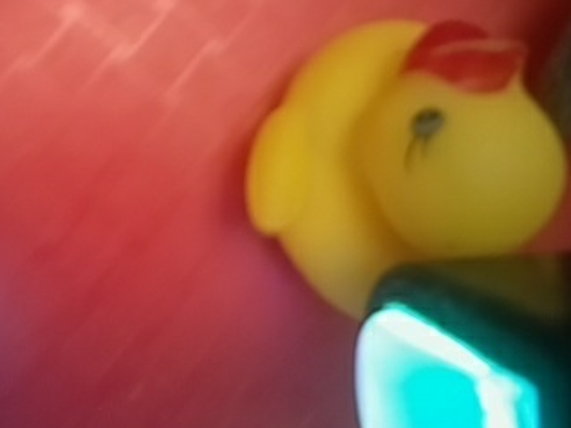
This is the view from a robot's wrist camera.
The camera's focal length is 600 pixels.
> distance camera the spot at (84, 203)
85 millimetres
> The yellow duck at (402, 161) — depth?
79 millimetres
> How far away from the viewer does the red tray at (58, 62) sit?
82 millimetres
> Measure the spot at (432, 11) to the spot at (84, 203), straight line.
64 millimetres
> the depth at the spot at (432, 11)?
100 millimetres
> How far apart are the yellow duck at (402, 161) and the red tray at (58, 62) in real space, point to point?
50 millimetres
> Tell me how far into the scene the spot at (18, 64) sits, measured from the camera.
81 millimetres
